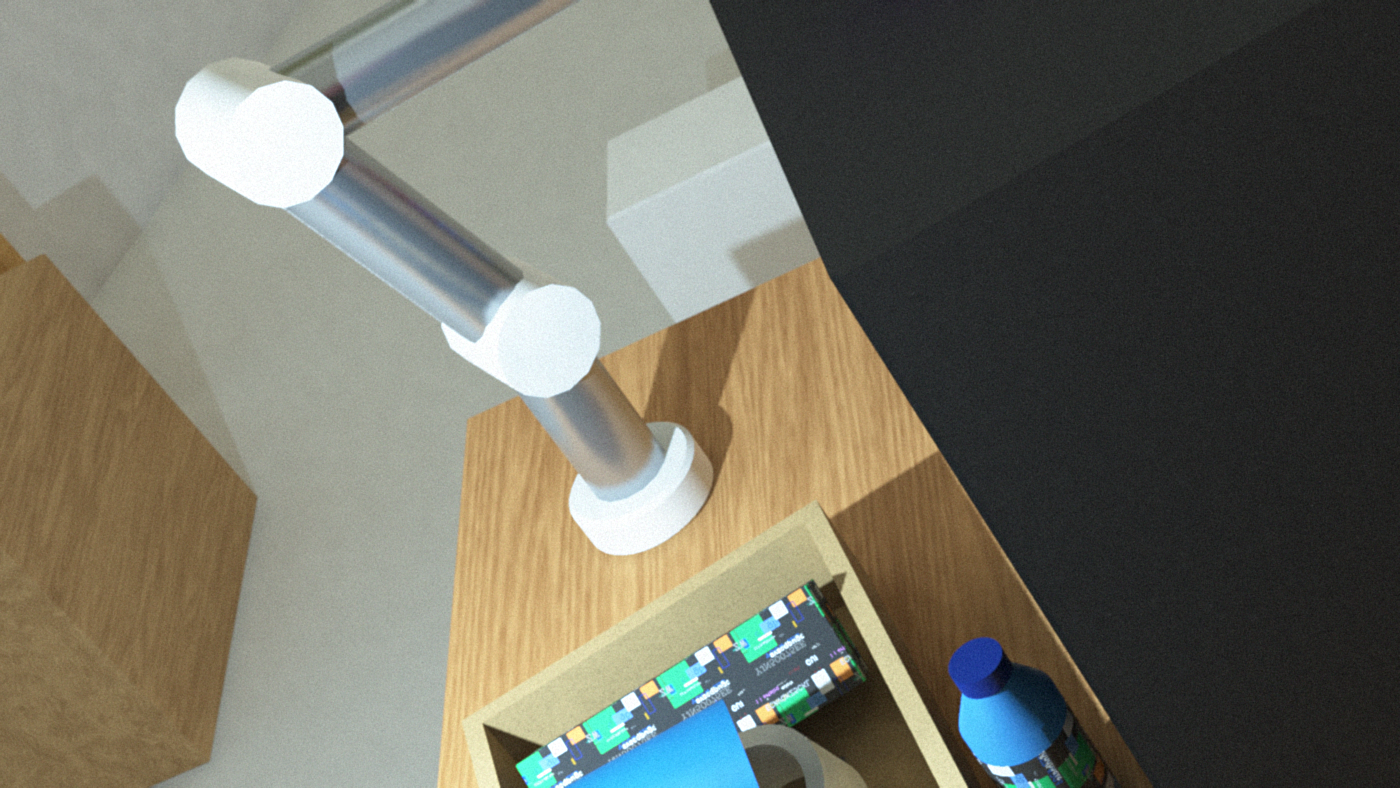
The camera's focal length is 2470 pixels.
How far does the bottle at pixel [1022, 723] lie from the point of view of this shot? About 4.1 feet.
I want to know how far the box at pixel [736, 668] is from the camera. About 4.7 feet.
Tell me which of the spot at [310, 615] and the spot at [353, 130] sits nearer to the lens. The spot at [353, 130].
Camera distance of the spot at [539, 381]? About 5.3 feet.
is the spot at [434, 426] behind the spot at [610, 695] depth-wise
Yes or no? Yes.
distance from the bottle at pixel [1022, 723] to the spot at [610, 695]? About 1.2 feet.
